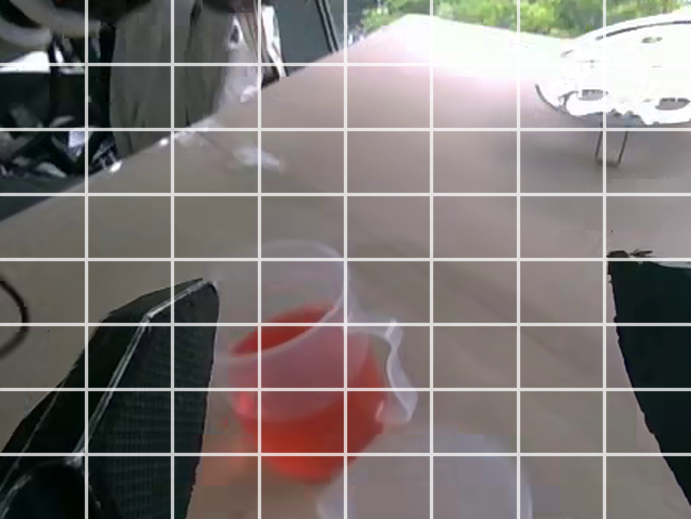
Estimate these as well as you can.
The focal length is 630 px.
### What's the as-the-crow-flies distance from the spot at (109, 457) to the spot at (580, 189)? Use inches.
20.3 in.

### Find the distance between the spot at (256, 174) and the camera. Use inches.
28.0 in.

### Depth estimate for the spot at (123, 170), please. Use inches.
32.4 in.

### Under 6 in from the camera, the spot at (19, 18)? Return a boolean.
False

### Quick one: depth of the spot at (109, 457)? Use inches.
2.5 in.

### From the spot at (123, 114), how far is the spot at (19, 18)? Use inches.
37.8 in.

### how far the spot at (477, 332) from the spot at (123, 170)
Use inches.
22.6 in.

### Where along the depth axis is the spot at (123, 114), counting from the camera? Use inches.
47.9 in.

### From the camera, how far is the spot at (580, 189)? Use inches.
20.7 in.

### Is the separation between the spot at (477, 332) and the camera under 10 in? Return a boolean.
False

